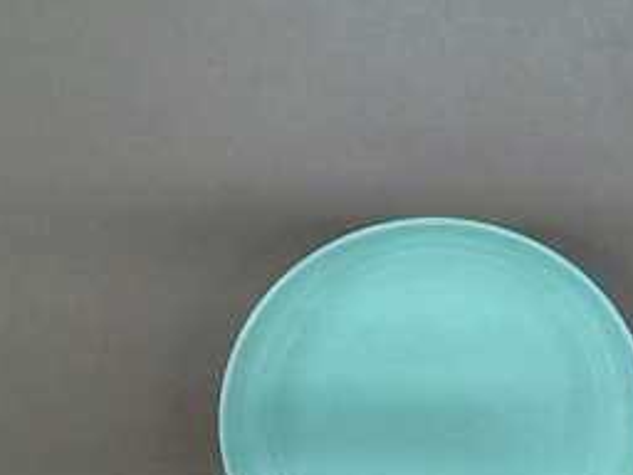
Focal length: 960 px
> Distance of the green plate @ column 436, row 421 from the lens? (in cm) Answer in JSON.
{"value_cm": 45.0}
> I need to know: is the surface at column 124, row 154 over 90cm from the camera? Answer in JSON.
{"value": false}
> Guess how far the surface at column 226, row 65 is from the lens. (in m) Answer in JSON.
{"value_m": 0.442}
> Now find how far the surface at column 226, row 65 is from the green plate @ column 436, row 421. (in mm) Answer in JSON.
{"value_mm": 191}
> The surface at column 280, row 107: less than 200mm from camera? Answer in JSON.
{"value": false}
